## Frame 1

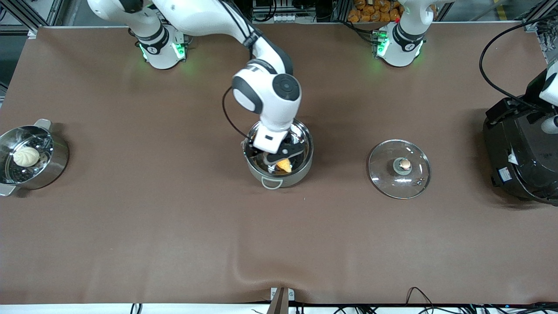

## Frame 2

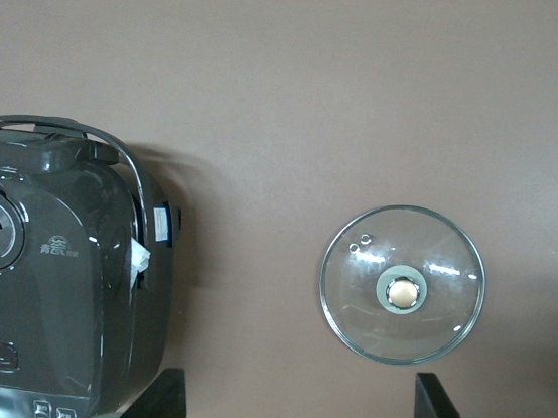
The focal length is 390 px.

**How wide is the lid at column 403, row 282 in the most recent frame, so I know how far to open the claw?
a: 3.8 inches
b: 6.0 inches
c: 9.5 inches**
c: 9.5 inches

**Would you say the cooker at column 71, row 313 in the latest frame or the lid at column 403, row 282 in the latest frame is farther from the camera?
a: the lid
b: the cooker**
a: the lid

